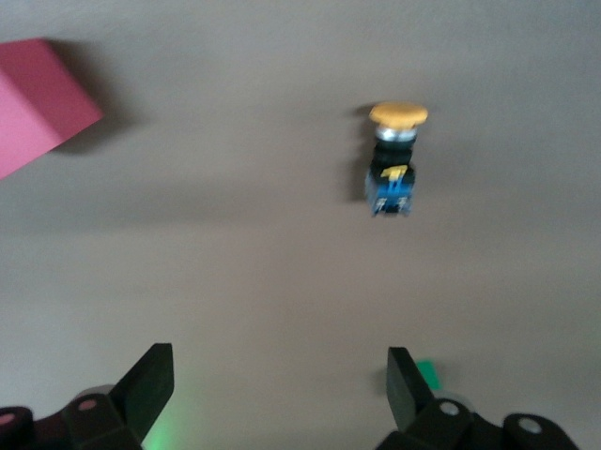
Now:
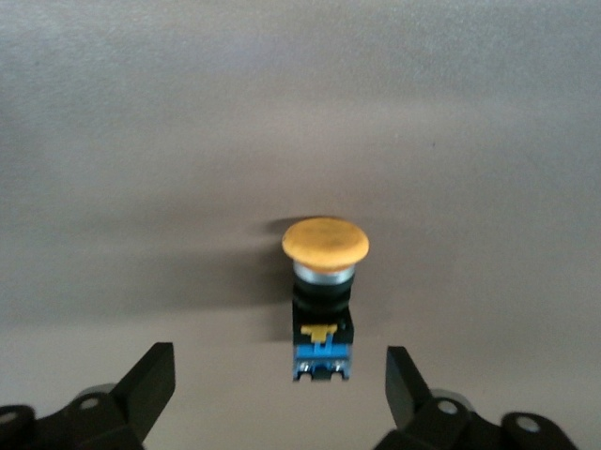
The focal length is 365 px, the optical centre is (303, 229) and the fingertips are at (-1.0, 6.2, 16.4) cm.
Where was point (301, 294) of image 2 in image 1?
[379, 150]
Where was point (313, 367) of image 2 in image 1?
[386, 205]
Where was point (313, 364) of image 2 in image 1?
[386, 202]
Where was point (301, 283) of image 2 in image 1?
[380, 142]
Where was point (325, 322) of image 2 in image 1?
[396, 168]
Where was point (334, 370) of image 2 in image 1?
[400, 207]
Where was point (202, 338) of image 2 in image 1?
[302, 199]
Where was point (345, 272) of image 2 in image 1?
[410, 132]
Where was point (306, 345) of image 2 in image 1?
[384, 185]
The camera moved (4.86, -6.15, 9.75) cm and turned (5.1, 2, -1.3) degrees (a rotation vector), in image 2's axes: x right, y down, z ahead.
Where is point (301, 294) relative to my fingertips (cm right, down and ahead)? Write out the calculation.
Match in image 1: (379, 150)
Lens distortion: small
Corrected for the turn = (379, 150) rotated by (-5.1, -2, 1.3) degrees = (366, 185)
Shift in y = 185 - 294 = -109 px
Pixels from centre = 185 - 229 = -44 px
Depth = (focal length × move down - pixels from centre × move ahead) / shift = (365 × (-6.15) - (-44) × 9.75) / (-109) = (-2244.75 - (-429)) / (-109) = -1815.75 / (-109) = 16.7 cm
Right of the camera = (x - centre x) × depth / focal length = (301 - 303) × 16.7 / 365 = -0.1 cm
Down from the camera = (y - centre y) × depth / focal length = (294 - 229) × 16.7 / 365 = 3.0 cm
From the fingertips = (right, down, depth) - fingertips = (-0.1, 3.0, 16.7) - (-1.0, 6.2, 16.4) = (0.9, -3.2, 0.3) cm
Between the fingers? no
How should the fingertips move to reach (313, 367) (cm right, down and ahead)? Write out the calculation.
Match in image 1: (386, 205)
Lens distortion: small
Corrected for the turn = (386, 205) rotated by (-5.1, -2, 1.3) degrees = (373, 239)
Shift in y = 239 - 367 = -128 px
Pixels from centre = 239 - 229 = 10 px
Depth = (focal length × move down - pixels from centre × move ahead) / shift = (365 × (-6.15) - 10 × 9.75) / (-128) = (-2244.75 - 97.5) / (-128) = -2342.25 / (-128) = 18.3 cm
Right of the camera = (x - centre x) × depth / focal length = (313 - 303) × 18.3 / 365 = 0.5 cm
Down from the camera = (y - centre y) × depth / focal length = (367 - 229) × 18.3 / 365 = 6.9 cm
From the fingertips = (right, down, depth) - fingertips = (0.5, 6.9, 18.3) - (-1.0, 6.2, 16.4) = (1.5, 0.7, 1.9) cm
Between the fingers? no
